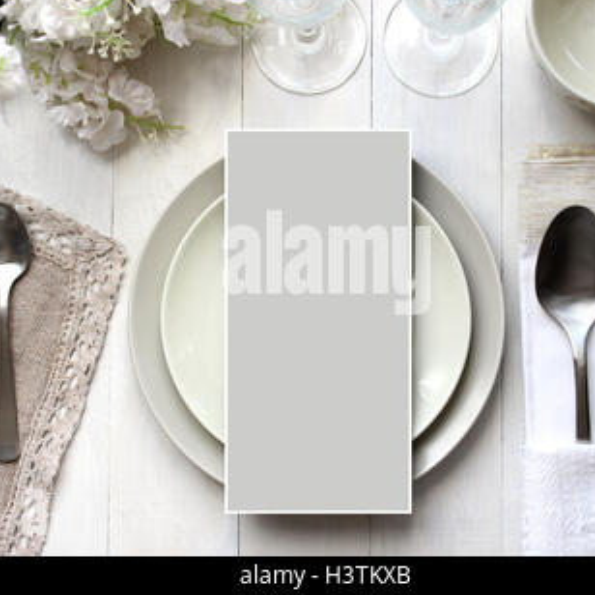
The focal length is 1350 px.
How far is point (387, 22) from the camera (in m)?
0.934
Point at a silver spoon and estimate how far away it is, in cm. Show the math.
Pixel: (4, 275)
Edge pixels: (0, 203), (8, 460)
Size in the image = sqrt((8 - 0)^2 + (460 - 203)^2) = 257 px
Real size: about 17.6 cm
Depth = focal length * real size / size in the image = 1350 * 17.6 / 257 = 92.5 cm
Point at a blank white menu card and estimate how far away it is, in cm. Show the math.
Pixel: (317, 321)
Edge pixels: (317, 132), (317, 510)
Size in the image = 510 - 132 = 378 px
Real size: about 24.7 cm
Depth = focal length * real size / size in the image = 1350 * 24.7 / 378 = 88.2 cm
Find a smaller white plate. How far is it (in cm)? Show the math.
Pixel: (207, 325)
Edge pixels: (161, 317), (470, 329)
Size in the image = sqrt((470 - 161)^2 + (329 - 317)^2) = 309 px
Real size: about 20.7 cm
Depth = focal length * real size / size in the image = 1350 * 20.7 / 309 = 90.4 cm
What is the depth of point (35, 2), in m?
0.862
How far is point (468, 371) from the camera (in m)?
0.905
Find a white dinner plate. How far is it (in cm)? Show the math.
Pixel: (460, 396)
Edge pixels: (128, 319), (503, 323)
Size in the image = sqrt((503 - 128)^2 + (323 - 319)^2) = 375 px
Real size: about 25.1 cm
Depth = focal length * real size / size in the image = 1350 * 25.1 / 375 = 90.4 cm
